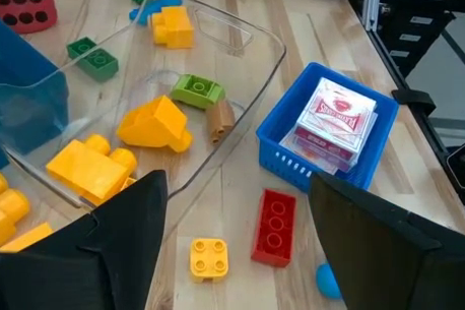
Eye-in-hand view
Q: Where does the red brick sit laterally compared with the fingertips?
A: Right by 5 cm.
Q: Which direction, up or down in its own view, must the hand go to point right at the small yellow plate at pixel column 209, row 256?
A: Down.
Q: Need to know: does aligning with the small yellow plate require a leftward move of the jaws? (yes/no)
A: Yes.
Q: Is the red brick still farther away than 20 cm along the line the tool tip is pointing? (yes/no)
A: No.
Q: Do the fingers need to come up or go down in the wrist cam's view to aim at the red brick?
A: Down.
